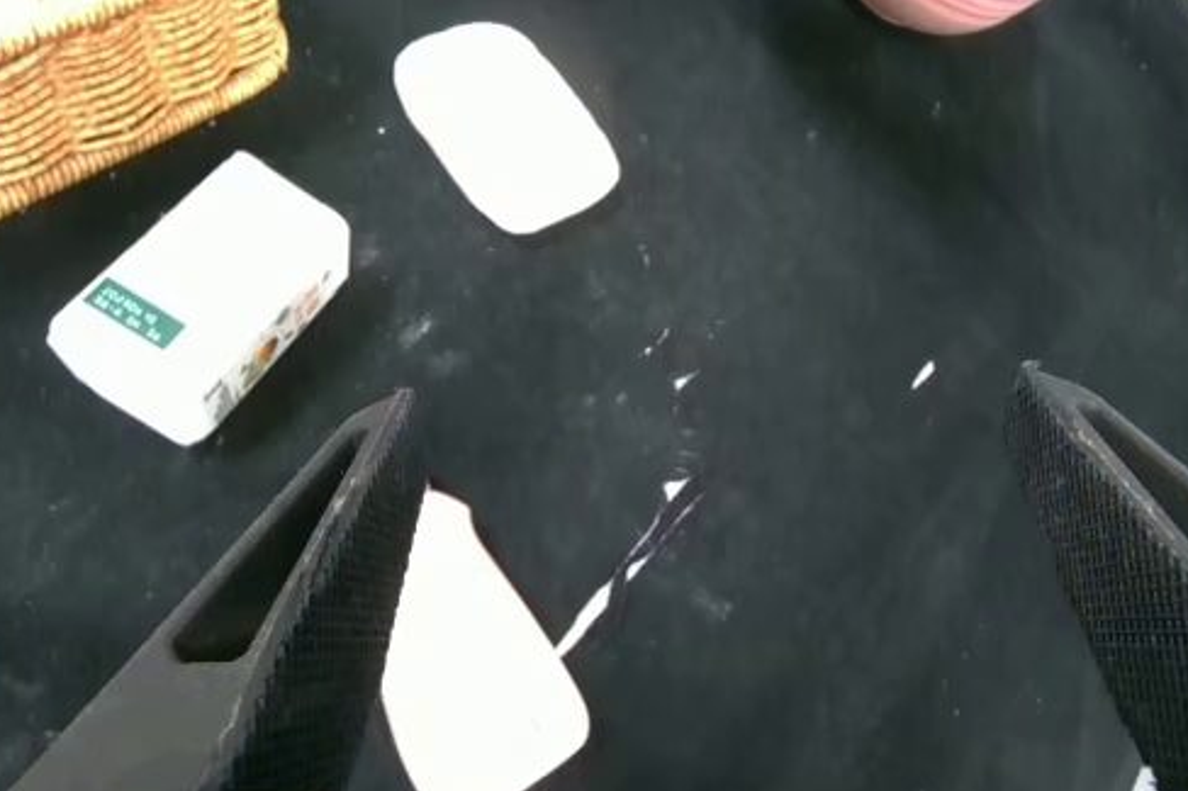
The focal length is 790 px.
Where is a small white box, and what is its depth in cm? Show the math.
Position in the image: (193, 312)
Edges: (110, 400), (299, 189)
Size in pixels = √((299 - 110)² + (400 - 189)²) = 283 px
Actual size ≈ 8.3 cm
Distance from the camera = focal length · actual size / size in pixels = 790 · 8.3 / 283 = 23.2 cm
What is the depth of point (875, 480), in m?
0.34
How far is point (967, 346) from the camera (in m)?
0.39
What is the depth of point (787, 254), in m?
0.37
